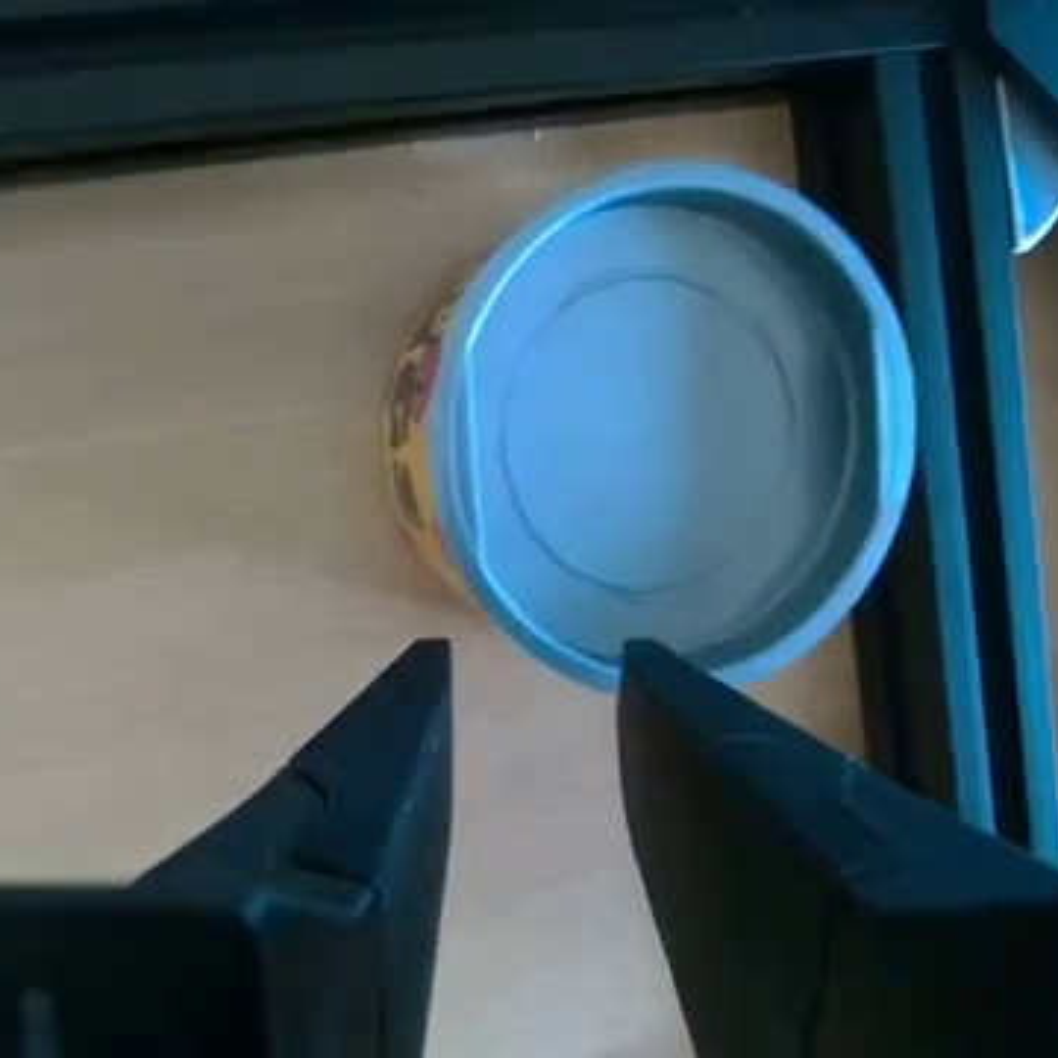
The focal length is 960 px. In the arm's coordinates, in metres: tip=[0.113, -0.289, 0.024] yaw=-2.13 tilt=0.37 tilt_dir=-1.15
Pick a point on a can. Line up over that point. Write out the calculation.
Can: pixel (653, 401)
Where the gripper would land: (525, 683)
Error right in the picture ≈ 0.018 m
Error up in the picture ≈ 0.034 m
Picture right, in the arm's axes = (cos(yaw), sin(yaw)) = (cos(-2.13), sin(-2.13)) = (-0.531, -0.848)
Picture up, in the arm's axes = (-sin(yaw), cos(yaw)) = (0.848, -0.531)
Move = error right × picture right + error up × picture up = 0.018 × (-0.531, -0.848) + 0.034 × (0.848, -0.531) = (0.019, -0.033) m
New position = tip + move = (0.113, -0.289) + (0.019, -0.033) = (0.132, -0.322) m
Distance to move = √(0.019² + (-0.033)²) = 0.038 m
Lined up to begin with (within 0.02 m)? 0.038 ≥ 0.02, so no
